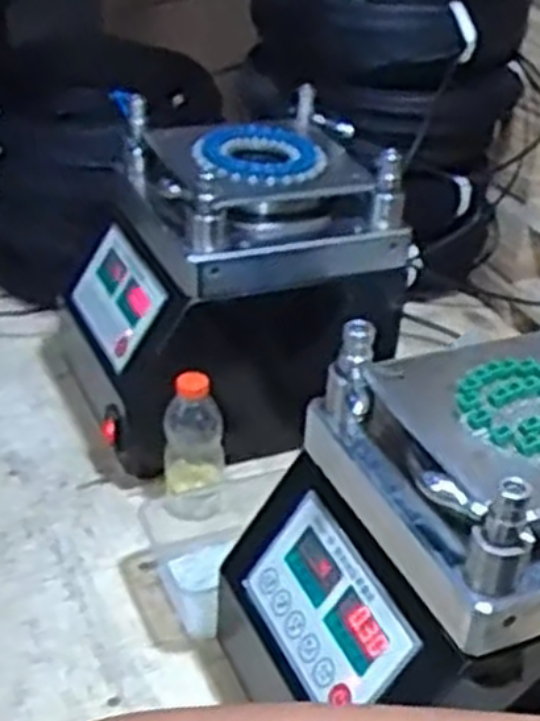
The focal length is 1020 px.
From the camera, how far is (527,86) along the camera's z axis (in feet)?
4.35

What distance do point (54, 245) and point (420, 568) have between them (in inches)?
30.28

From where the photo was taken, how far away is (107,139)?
3.730 feet

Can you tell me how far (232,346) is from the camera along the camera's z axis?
0.98m

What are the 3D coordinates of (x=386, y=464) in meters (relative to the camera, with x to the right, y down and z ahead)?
(0.073, 0.065, 0.637)

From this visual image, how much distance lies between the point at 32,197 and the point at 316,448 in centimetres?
64.4

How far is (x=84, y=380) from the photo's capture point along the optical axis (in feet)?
3.66

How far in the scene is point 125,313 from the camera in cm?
99.5

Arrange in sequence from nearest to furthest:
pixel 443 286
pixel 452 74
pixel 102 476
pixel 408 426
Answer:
pixel 408 426 → pixel 102 476 → pixel 452 74 → pixel 443 286

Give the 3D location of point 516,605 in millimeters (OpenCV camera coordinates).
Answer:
(137, 135, 547)

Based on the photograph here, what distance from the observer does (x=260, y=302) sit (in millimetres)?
929

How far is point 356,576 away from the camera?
640 millimetres

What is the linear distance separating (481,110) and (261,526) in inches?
29.19

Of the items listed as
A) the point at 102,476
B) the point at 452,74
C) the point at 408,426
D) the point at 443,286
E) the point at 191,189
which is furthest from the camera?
the point at 443,286

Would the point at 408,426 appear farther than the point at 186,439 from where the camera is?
No

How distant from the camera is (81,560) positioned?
895 millimetres

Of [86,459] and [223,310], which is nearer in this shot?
[223,310]

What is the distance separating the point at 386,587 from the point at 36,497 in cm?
44.3

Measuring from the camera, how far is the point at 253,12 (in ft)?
4.30

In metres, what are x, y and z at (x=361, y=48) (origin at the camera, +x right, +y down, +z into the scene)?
(0.108, -0.359, 1.228)

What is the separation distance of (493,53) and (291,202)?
42.4 centimetres

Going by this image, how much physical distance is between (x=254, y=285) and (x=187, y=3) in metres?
0.57
